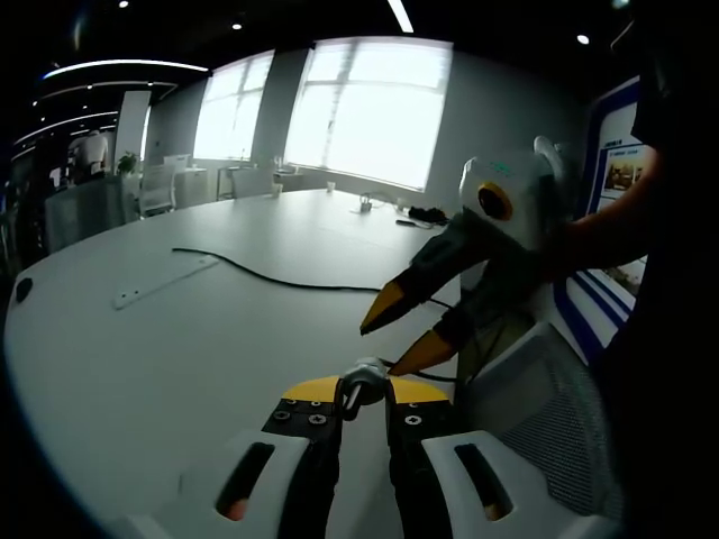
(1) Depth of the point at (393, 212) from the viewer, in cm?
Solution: 158.9 centimetres.
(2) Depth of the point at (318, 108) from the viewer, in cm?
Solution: 250.1 centimetres.
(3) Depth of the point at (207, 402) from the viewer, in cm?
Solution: 21.3 centimetres.
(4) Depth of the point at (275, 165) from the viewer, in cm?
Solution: 288.2 centimetres.
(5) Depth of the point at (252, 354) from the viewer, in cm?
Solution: 30.8 centimetres.
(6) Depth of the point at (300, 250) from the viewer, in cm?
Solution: 68.0 centimetres.
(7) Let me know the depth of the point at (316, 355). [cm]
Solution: 34.0 centimetres.
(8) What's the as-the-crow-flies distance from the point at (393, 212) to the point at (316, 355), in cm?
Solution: 138.7 centimetres.
